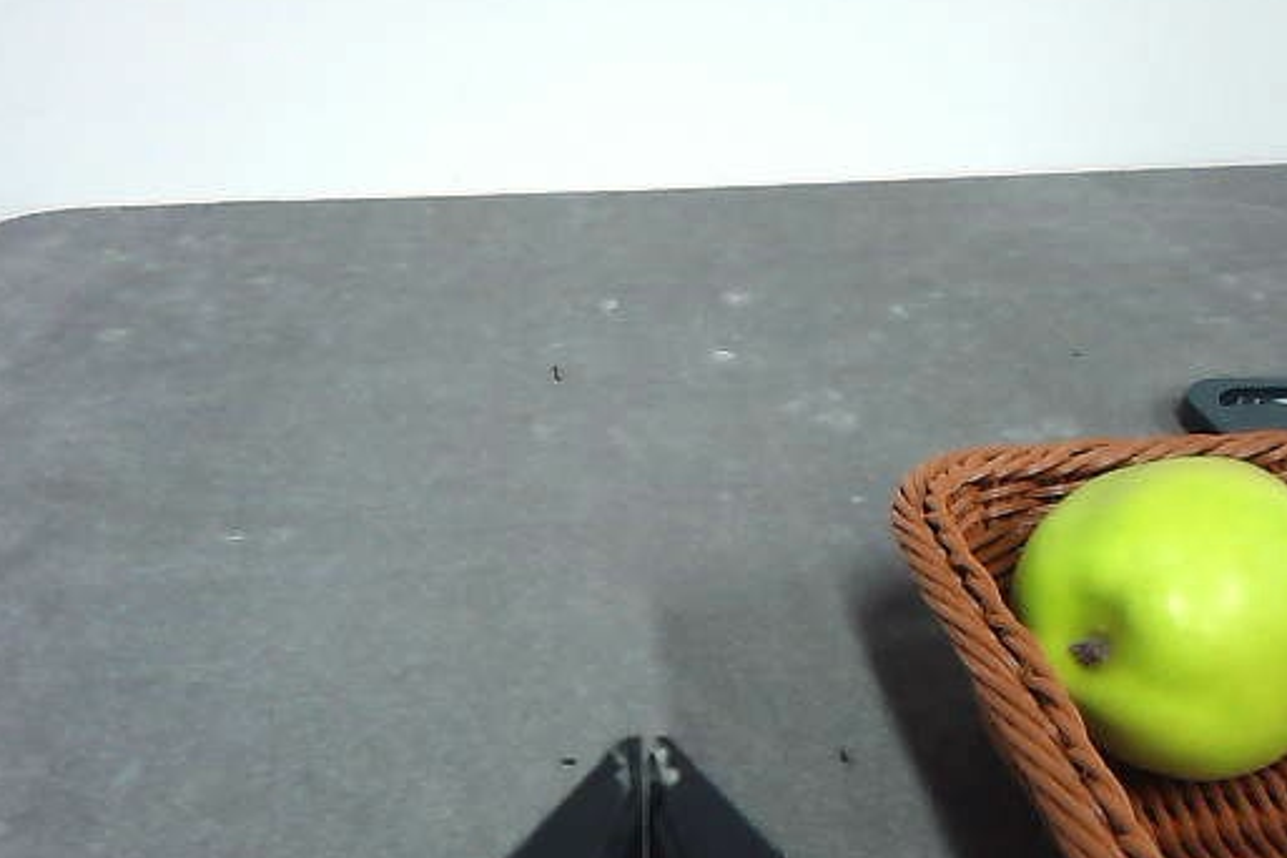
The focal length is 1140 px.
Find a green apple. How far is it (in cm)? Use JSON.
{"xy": [1182, 588], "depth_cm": 23.6}
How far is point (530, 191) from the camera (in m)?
0.733
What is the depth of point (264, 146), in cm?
69.9
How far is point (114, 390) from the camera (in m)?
0.494
